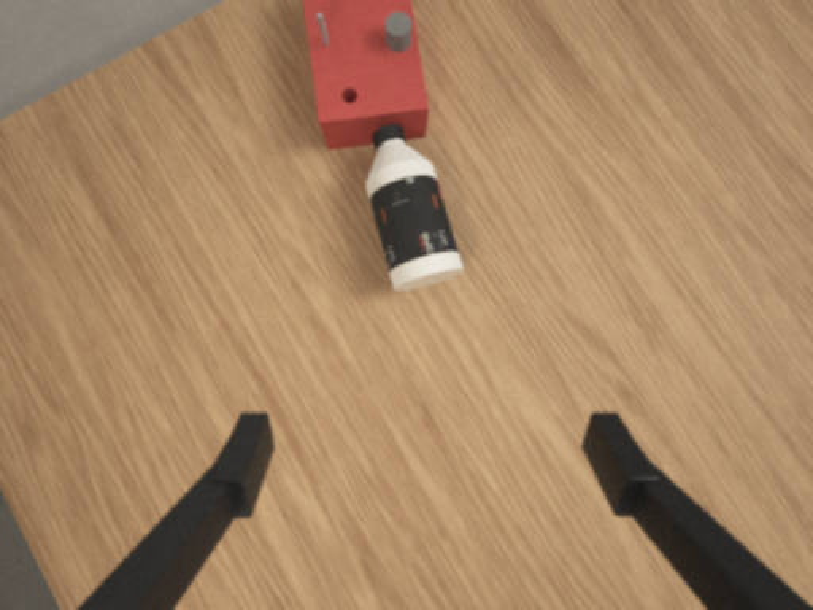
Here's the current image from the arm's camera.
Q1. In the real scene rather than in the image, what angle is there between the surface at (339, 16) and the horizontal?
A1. Approximately 0 degrees

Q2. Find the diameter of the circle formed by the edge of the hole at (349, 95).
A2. Approximately 14 millimetres

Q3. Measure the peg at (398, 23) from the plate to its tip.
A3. Approximately 20 millimetres

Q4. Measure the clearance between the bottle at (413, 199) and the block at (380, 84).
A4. Approximately 7 millimetres

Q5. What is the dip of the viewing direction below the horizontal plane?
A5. Approximately 83 degrees

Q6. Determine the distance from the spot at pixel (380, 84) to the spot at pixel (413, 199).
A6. Approximately 113 millimetres

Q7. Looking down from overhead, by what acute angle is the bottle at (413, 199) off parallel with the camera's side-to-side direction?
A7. Approximately 75 degrees

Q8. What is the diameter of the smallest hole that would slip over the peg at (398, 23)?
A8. Approximately 23 millimetres

